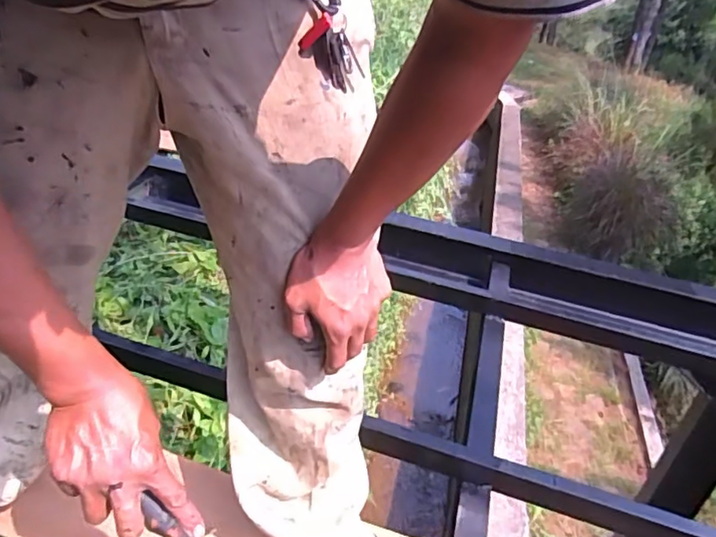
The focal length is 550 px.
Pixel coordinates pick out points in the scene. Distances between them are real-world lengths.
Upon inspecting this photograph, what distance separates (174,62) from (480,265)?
50.90 inches

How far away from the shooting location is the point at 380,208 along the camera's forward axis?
0.470 metres

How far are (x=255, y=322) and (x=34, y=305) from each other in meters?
0.237

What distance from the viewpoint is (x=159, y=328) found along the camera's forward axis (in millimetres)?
1604

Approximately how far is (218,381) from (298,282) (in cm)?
62.9

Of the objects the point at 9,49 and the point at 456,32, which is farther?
the point at 9,49

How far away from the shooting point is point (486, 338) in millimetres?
1368

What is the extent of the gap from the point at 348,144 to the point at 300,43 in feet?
0.354

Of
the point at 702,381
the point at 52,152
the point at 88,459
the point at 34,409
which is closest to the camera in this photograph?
the point at 88,459

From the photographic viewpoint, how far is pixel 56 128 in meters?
0.505

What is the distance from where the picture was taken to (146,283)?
5.526 ft

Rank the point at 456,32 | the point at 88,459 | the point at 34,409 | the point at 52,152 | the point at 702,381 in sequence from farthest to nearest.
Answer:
1. the point at 702,381
2. the point at 34,409
3. the point at 52,152
4. the point at 88,459
5. the point at 456,32

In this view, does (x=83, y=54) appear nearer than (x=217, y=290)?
Yes

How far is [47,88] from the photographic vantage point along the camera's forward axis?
483mm

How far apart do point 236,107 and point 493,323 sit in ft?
3.453

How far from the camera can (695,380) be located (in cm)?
164.8

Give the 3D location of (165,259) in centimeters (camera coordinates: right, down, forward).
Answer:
(-64.0, -3.3, 181.3)

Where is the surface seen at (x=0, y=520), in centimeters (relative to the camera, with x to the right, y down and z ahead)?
(-51.2, 35.9, 80.5)

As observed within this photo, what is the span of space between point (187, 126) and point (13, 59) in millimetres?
155

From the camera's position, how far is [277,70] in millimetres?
501

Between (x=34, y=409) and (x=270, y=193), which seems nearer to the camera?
(x=270, y=193)

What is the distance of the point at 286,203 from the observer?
0.541 metres

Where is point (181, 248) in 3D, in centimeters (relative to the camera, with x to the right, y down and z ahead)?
(-60.7, -7.1, 186.9)
